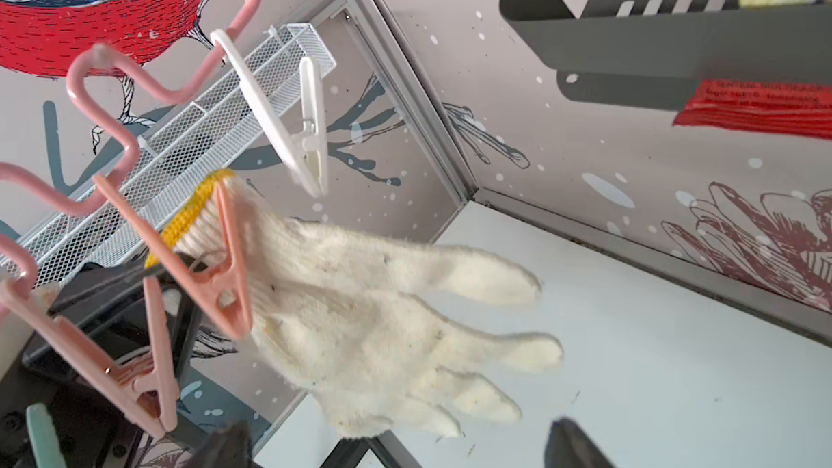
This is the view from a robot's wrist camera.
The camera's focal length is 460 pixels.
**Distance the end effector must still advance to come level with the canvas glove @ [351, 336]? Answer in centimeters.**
10 cm or so.

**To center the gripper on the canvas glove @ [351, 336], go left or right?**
I'd say left.

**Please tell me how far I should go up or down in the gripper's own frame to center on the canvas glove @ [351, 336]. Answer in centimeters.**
Move the gripper 7 cm down.

